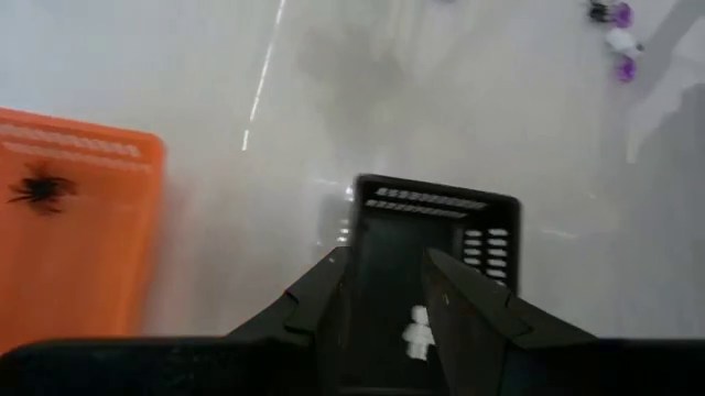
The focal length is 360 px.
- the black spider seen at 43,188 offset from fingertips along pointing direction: 10.5 centimetres
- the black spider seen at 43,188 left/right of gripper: left
